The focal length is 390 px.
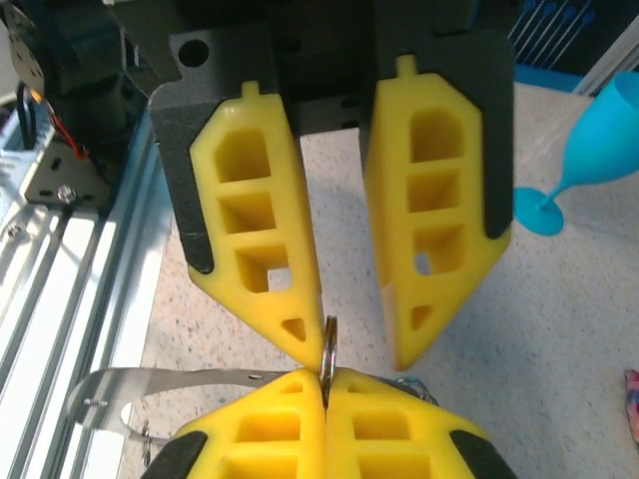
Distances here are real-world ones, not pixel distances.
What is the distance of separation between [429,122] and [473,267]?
32mm

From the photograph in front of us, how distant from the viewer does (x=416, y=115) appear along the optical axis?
79 millimetres

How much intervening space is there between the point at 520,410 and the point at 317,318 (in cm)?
33.8

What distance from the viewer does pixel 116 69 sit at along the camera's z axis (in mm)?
318

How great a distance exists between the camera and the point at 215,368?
0.305 meters

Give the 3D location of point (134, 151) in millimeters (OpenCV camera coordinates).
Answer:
(-194, -96, 404)

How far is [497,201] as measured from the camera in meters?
0.081

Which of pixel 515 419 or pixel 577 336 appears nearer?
pixel 515 419

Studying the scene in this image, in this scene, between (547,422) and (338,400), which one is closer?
(338,400)

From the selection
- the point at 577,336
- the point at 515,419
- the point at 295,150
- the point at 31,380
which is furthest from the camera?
the point at 577,336

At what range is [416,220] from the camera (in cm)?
8.1

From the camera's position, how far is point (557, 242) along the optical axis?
0.464 meters

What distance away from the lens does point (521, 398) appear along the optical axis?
348 mm

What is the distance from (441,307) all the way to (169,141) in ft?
0.223

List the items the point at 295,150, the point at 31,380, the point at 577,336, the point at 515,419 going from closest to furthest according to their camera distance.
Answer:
1. the point at 295,150
2. the point at 31,380
3. the point at 515,419
4. the point at 577,336

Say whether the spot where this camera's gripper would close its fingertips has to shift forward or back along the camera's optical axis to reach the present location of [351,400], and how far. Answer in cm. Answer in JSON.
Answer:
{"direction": "back", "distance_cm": 1.9}

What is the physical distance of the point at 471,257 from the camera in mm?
83

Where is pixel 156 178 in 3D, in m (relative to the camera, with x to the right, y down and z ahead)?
(-0.170, -0.067, 0.401)

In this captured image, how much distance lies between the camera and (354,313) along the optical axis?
1.174ft

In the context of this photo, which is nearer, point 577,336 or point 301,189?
point 301,189

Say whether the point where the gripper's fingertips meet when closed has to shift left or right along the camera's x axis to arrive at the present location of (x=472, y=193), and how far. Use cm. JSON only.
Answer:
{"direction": "right", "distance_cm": 3.0}

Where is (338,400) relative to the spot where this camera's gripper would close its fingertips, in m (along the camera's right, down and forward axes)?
(0.002, -0.005, -0.019)

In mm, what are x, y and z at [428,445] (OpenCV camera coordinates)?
(17, 31, 59)

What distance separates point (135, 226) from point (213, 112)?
0.323 meters

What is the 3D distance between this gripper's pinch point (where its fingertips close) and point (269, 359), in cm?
23.7
